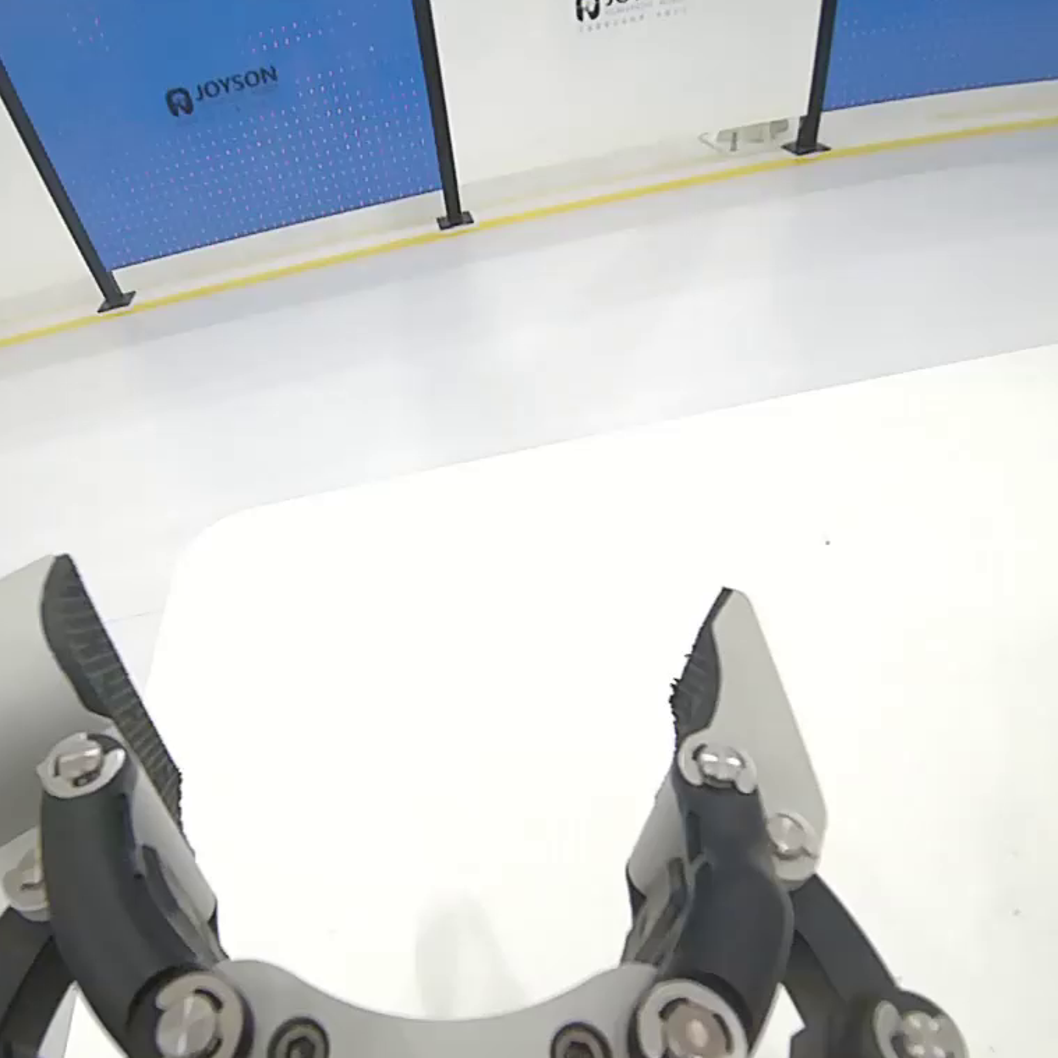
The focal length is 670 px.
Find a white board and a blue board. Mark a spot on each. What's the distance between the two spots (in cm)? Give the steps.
White board: pixel (547, 80), depth ≈ 233.9 cm
Blue board: pixel (225, 80), depth ≈ 223.9 cm
Difference in the image plane ≈ 113.7 cm
Depth difference = 233.9 - 223.9 = 10.0 cm
Straight-line distance = √(difference in the image plane² + depth difference²) = √(113.7² + 10.0²) = 114.1 cm
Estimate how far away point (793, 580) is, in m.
0.342
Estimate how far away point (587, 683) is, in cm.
32.4
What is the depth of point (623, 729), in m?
0.303
